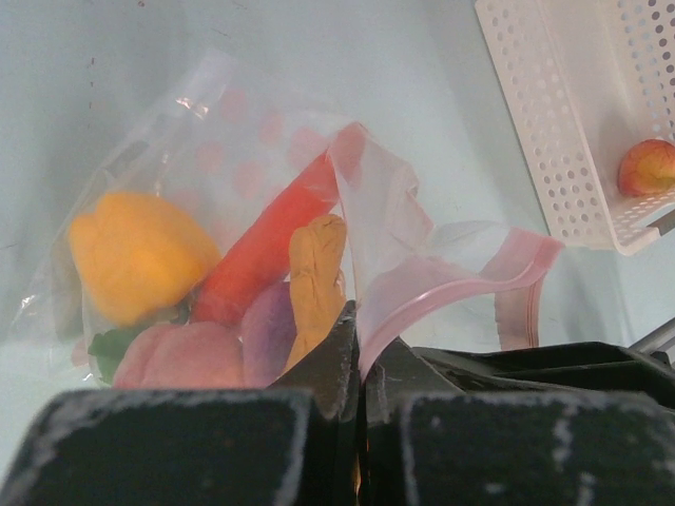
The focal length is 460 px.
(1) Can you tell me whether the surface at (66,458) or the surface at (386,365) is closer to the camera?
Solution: surface at (66,458)
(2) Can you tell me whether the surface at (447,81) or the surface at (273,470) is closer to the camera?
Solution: surface at (273,470)
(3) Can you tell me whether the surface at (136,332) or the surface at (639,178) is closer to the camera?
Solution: surface at (136,332)
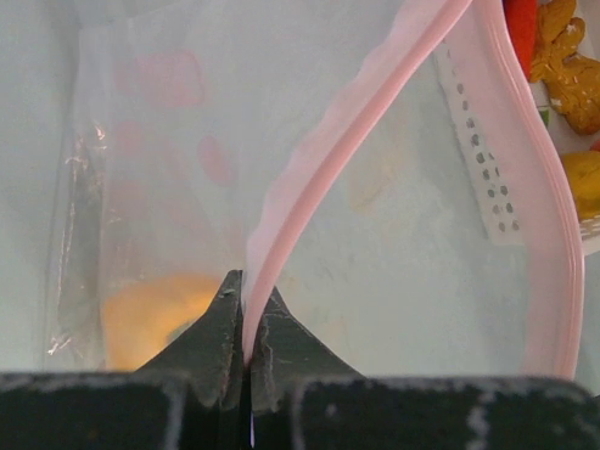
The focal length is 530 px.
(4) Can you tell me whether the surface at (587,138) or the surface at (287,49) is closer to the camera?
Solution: surface at (287,49)
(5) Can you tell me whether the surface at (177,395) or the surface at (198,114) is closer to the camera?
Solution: surface at (177,395)
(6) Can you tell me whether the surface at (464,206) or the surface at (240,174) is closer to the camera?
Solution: surface at (240,174)
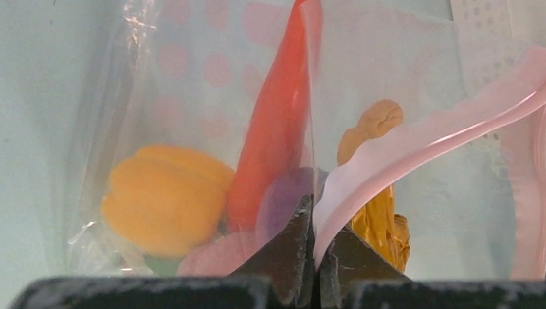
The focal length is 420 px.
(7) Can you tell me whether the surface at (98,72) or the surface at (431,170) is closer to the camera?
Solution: surface at (98,72)
